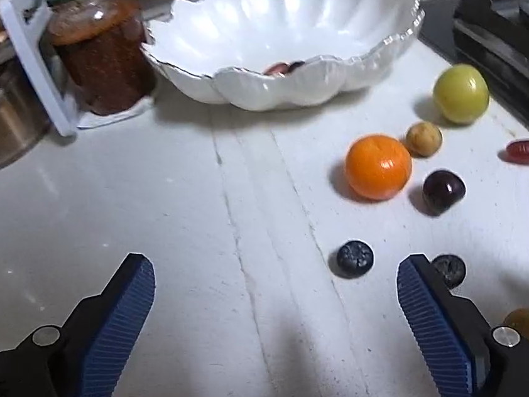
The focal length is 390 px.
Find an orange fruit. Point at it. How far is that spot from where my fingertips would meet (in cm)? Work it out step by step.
Where the fingertips would meet: at (274, 257), depth ≈ 13.1 cm
Orange fruit: at (379, 162), depth ≈ 24.0 cm
Ahead = object depth - fingertip depth = 24.0 - 13.1 = 10.9 cm
Right of the fingertips ≈ 6.6 cm
Down from the fingertips ≈ -3.1 cm
Total distance = √(ahead² + right² + down²) = √(10.9² + 6.6² + (-3.1)²) = 13.1 cm
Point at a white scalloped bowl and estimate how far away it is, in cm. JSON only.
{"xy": [347, 26], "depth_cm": 44.4}
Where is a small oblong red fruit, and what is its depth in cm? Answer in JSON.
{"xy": [525, 151], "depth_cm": 25.0}
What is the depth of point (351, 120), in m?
0.327
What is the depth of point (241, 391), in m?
0.175
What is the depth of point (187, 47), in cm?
42.0
